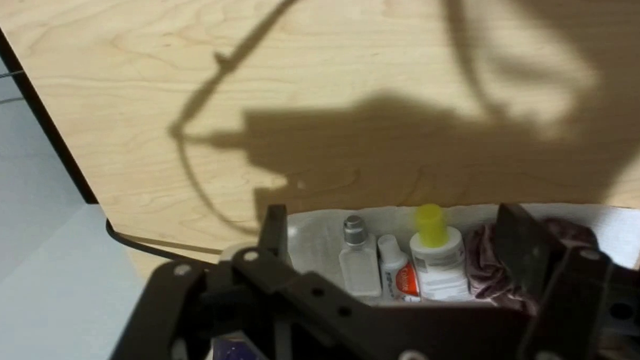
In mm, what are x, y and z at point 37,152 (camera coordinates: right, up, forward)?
(-820, 80, 1129)

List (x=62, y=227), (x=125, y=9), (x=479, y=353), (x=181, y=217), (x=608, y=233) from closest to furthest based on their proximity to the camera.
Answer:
(x=479, y=353) → (x=125, y=9) → (x=608, y=233) → (x=181, y=217) → (x=62, y=227)

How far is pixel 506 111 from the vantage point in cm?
25.9

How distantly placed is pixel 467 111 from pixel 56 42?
293 millimetres

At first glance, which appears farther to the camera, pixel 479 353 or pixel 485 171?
pixel 485 171

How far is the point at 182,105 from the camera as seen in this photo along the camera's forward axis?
290mm

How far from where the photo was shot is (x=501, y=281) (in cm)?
31.0

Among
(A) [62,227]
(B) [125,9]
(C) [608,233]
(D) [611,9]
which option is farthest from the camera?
(A) [62,227]

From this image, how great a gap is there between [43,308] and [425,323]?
1099mm

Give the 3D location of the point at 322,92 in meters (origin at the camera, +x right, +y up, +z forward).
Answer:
(0.002, 0.061, 0.270)

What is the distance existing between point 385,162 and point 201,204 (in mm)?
163

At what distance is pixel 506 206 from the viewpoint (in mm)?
154

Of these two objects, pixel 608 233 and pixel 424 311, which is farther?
pixel 608 233

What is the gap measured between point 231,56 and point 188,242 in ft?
0.618

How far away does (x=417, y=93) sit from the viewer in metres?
0.261

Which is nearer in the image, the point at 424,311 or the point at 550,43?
the point at 424,311

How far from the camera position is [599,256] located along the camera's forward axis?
0.377 feet

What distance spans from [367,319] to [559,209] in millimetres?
268

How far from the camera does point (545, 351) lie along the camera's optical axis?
72 mm

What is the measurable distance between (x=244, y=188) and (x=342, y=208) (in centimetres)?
8.4

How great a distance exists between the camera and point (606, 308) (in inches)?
3.48

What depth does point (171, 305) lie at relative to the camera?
0.303 feet

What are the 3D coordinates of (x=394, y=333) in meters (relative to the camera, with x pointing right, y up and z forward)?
(0.015, -0.030, 0.076)
